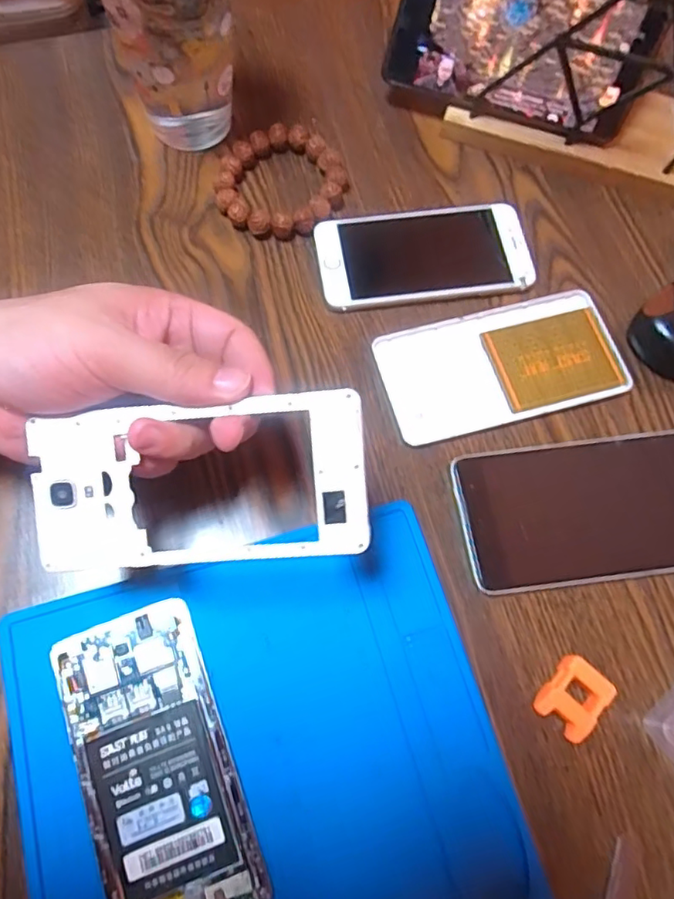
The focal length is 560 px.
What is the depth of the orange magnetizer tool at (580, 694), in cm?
28.2
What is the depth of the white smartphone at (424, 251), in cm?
36.7
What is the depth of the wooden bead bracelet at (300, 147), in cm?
37.8
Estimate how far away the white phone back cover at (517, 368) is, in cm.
34.3
